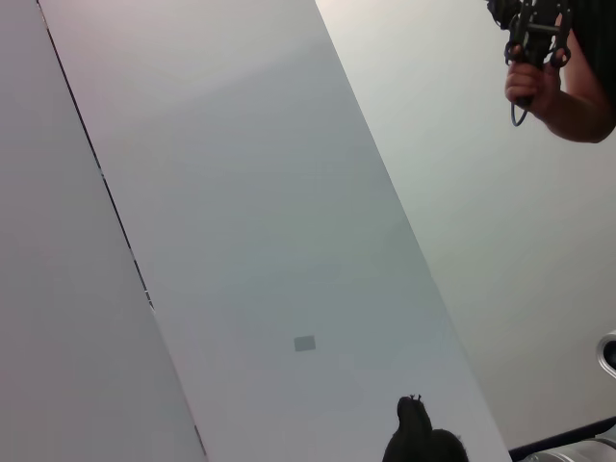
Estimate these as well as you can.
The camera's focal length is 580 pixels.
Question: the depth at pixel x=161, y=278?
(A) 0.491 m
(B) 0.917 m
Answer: (B) 0.917 m

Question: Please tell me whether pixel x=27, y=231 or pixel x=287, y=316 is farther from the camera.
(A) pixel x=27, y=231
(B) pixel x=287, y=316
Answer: (B) pixel x=287, y=316

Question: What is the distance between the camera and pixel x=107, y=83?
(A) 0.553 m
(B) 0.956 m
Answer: (B) 0.956 m

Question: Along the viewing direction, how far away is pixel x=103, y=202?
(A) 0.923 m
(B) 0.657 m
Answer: (A) 0.923 m

